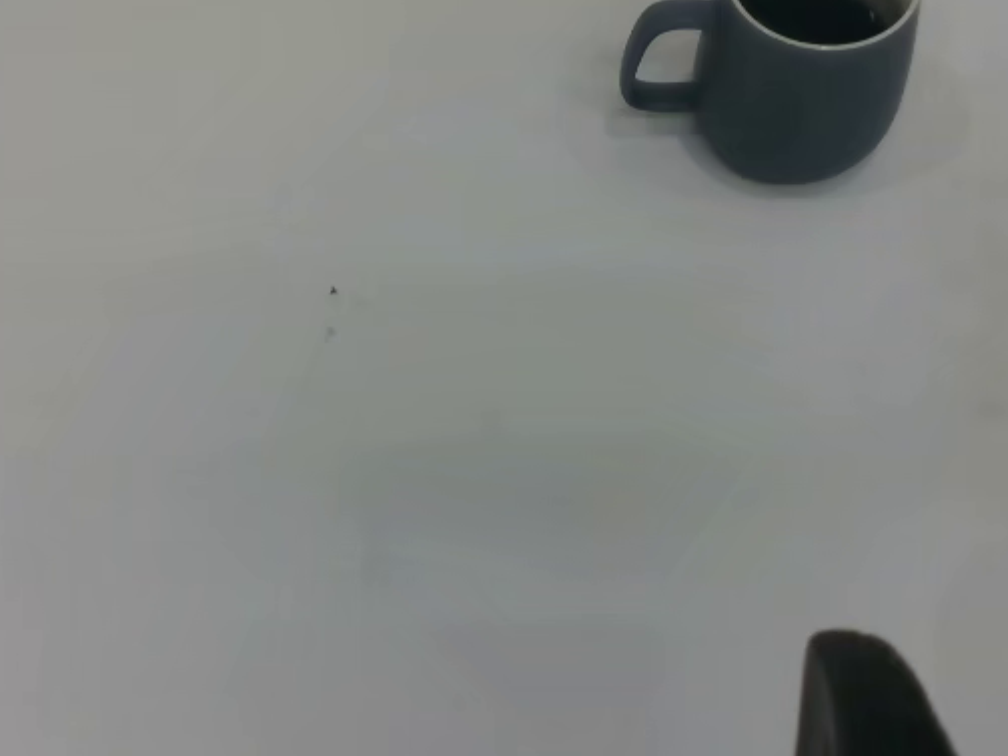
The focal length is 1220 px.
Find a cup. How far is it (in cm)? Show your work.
Pixel: (808, 23)
Opposite edges: (622, 63), (908, 63)
Span in pixels = 908 - 622 = 286 px
Real span ≈ 12.8 cm
Depth = focal length * real span / span in pixels = 1220 * 12.8 / 286 = 54.6 cm
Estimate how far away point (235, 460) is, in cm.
51.5
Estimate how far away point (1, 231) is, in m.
0.570
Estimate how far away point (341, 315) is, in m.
0.545
